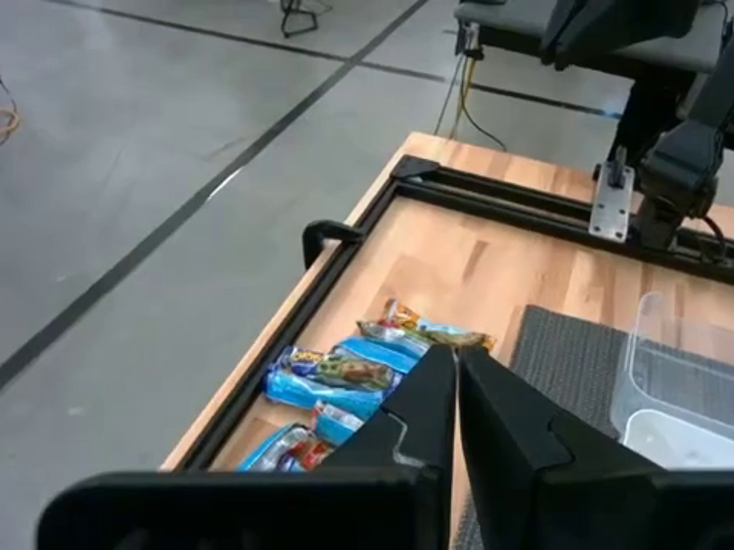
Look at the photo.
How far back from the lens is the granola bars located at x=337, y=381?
50 centimetres.

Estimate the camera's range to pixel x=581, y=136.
234 centimetres.

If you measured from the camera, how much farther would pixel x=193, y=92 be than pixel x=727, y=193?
77 centimetres.

